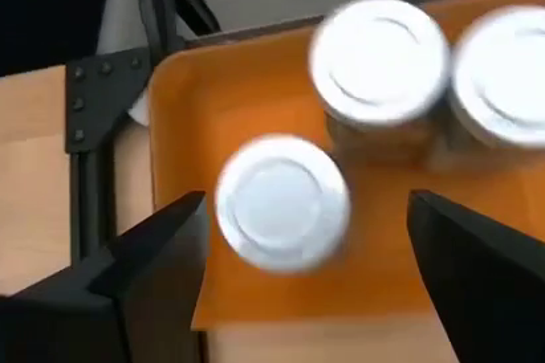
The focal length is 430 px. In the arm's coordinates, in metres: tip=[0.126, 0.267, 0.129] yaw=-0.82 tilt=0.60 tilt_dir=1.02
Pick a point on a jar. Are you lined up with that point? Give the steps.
Jar: at (535, 77)
Going straight down, the gripper lands at: (312, 219)
Offset right in the picture ≈ 0.069 m
Offset up in the picture ≈ 0.042 m
Picture right, in the arm's axes = (cos(yaw), sin(yaw)) = (cos(-0.82), sin(-0.82)) = (0.682, -0.731)
Picture up, in the arm's axes = (-sin(yaw), cos(yaw)) = (0.731, 0.682)
Move = offset right × picture right + offset up × picture up = 0.069 × (0.682, -0.731) + 0.042 × (0.731, 0.682) = (0.078, -0.022) m
New position = tip + move = (0.126, 0.267) + (0.078, -0.022) = (0.204, 0.245) m
Length of the move = √(0.078² + (-0.022)²) = 0.081 m
Lined up (within 0.02 m)? 0.081 ≥ 0.02, so no
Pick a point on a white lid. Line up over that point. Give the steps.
White lid: at (281, 190)
Going straight down, the gripper lands at: (312, 219)
Offset right in the picture ≈ -0.010 m
Offset up in the picture ≈ 0.011 m
Picture right, in the arm's axes = (cos(yaw), sin(yaw)) = (cos(-0.82), sin(-0.82)) = (0.682, -0.731)
Picture up, in the arm's axes = (-sin(yaw), cos(yaw)) = (0.731, 0.682)
Move = offset right × picture right + offset up × picture up = -0.010 × (0.682, -0.731) + 0.011 × (0.731, 0.682) = (0.001, 0.015) m
New position = tip + move = (0.126, 0.267) + (0.001, 0.015) = (0.127, 0.282) m
Length of the move = √(0.001² + 0.015²) = 0.015 m
Lined up already (within 0.02 m)? 0.015 < 0.02, so yes
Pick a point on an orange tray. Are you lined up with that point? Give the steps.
Orange tray: at (231, 94)
Going straight down, the gripper lands at: (312, 219)
Offset right in the picture ≈ -0.052 m
Offset up in the picture ≈ 0.077 m
Picture right, in the arm's axes = (cos(yaw), sin(yaw)) = (cos(-0.82), sin(-0.82)) = (0.682, -0.731)
Picture up, in the arm's axes = (-sin(yaw), cos(yaw)) = (0.731, 0.682)
Move = offset right × picture right + offset up × picture up = -0.052 × (0.682, -0.731) + 0.077 × (0.731, 0.682) = (0.021, 0.091) m
New position = tip + move = (0.126, 0.267) + (0.021, 0.091) = (0.147, 0.358) m
Length of the move = √(0.021² + 0.091²) = 0.093 m
Lined up (within 0.02 m)? 0.093 ≥ 0.02, so no
